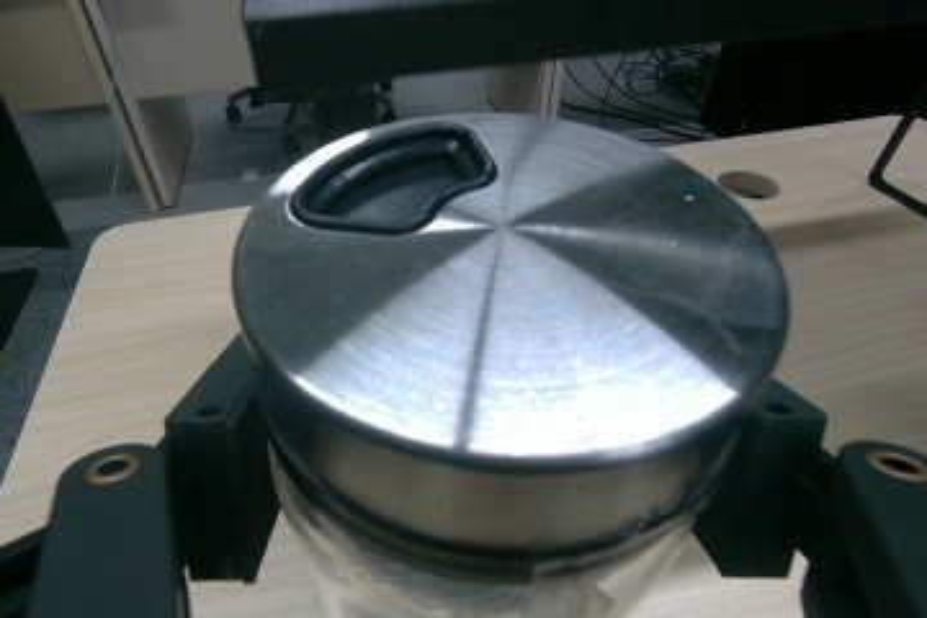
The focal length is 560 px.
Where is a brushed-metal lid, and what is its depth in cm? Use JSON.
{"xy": [516, 338], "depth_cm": 6.2}
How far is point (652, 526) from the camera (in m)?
0.06
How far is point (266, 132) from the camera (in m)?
2.08
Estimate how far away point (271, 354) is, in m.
0.06
